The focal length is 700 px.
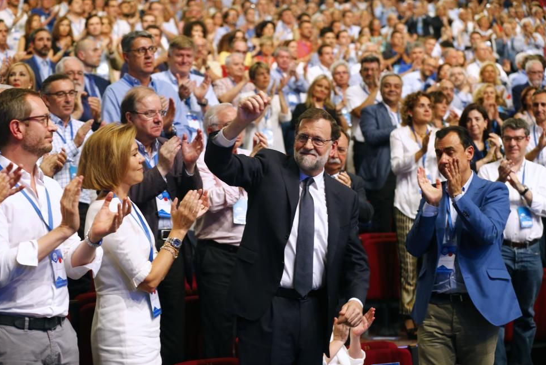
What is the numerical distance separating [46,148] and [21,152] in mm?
99

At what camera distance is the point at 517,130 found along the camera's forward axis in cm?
520

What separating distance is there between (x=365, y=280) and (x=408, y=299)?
93.5 inches

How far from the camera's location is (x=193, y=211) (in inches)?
123

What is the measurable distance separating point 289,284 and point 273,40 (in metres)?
7.51

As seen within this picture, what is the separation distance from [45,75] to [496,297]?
4910 mm

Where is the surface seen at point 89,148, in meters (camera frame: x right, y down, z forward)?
(-0.83, -0.15, 3.18)

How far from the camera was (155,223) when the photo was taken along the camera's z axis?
392 centimetres

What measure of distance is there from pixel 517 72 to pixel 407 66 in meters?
1.71

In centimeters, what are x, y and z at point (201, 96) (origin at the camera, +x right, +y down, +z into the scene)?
(-62, -73, 603)

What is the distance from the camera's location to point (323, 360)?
11.3 feet

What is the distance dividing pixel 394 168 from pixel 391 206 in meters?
0.71

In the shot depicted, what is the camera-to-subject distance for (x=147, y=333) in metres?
3.07

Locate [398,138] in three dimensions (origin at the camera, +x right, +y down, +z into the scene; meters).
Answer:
(1.04, -0.36, 5.80)

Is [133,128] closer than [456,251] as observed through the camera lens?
Yes

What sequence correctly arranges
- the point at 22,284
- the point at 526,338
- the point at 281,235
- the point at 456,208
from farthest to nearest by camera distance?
the point at 526,338, the point at 456,208, the point at 281,235, the point at 22,284

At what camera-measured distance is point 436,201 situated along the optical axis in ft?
12.5

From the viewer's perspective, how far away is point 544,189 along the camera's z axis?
520 cm

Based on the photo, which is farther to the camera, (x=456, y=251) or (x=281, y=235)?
(x=456, y=251)

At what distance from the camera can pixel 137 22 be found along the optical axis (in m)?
10.3

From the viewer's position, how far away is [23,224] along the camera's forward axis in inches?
109

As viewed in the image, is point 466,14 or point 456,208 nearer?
point 456,208

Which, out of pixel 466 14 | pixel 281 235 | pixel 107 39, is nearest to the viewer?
pixel 281 235
